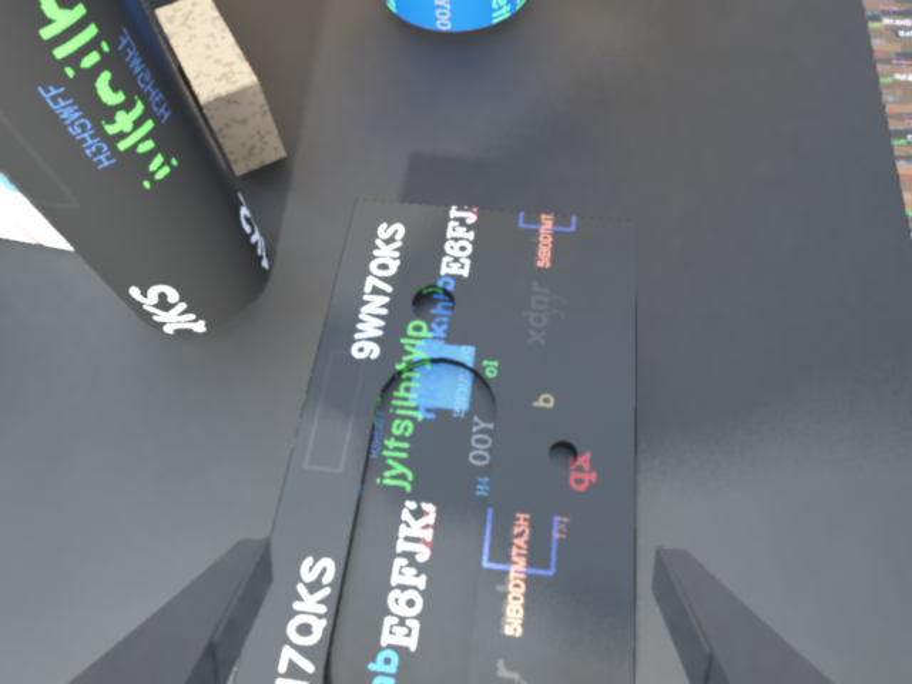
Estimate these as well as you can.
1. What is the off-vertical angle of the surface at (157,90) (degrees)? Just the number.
0
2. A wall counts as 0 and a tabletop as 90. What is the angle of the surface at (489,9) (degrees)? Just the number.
0
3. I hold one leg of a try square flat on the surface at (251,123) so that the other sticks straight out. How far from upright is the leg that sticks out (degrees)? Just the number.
90
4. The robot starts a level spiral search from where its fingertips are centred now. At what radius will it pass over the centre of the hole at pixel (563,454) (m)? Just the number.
0.04
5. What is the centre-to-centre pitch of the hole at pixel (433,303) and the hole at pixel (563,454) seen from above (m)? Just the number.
0.05
